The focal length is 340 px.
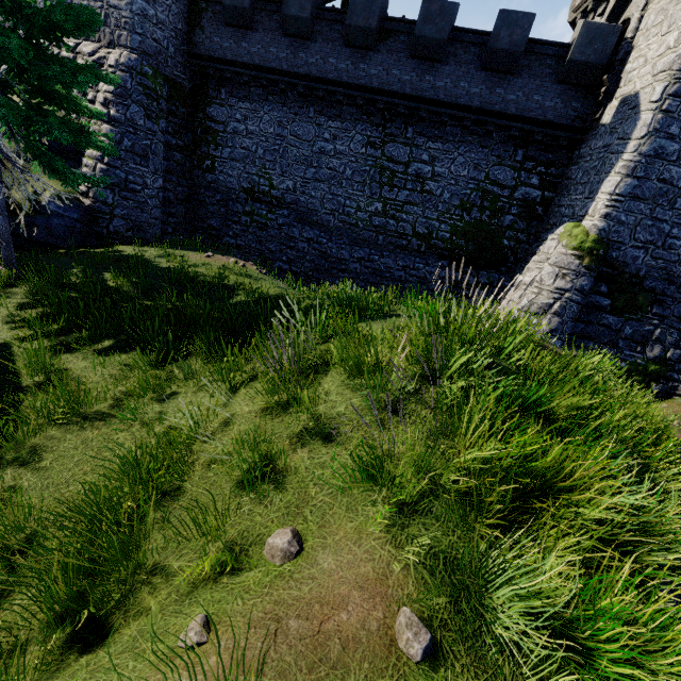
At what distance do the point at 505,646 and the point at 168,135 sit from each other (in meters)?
21.7

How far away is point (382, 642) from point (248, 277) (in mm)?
12523

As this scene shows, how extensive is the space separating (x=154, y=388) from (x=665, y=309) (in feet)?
54.8

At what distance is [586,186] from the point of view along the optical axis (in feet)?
42.5

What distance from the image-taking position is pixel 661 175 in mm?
11242

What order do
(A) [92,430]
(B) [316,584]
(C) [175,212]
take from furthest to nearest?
(C) [175,212]
(A) [92,430]
(B) [316,584]

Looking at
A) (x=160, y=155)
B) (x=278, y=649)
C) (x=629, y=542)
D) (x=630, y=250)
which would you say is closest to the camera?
(x=278, y=649)

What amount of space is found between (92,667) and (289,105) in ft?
66.5

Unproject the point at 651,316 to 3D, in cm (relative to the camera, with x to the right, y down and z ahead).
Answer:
(1143, -88, 1250)

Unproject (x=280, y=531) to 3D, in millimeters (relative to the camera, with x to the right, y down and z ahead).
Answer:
(-584, 1855, 3307)

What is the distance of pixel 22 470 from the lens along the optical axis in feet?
15.8

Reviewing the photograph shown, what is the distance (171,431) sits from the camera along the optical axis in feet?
16.0

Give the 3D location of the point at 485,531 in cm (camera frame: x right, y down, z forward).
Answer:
(141, 186, 331)

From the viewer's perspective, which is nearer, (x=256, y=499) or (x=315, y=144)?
(x=256, y=499)

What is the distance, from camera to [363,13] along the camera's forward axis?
14.2m

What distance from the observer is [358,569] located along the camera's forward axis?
2.91m

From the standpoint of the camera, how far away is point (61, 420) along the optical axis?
5.45 metres

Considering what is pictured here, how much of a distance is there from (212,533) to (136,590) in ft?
2.62

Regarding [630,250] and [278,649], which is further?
[630,250]

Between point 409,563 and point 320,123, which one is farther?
point 320,123

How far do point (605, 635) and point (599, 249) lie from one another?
13.1 meters

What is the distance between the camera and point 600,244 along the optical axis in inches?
478

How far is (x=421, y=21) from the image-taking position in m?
13.7
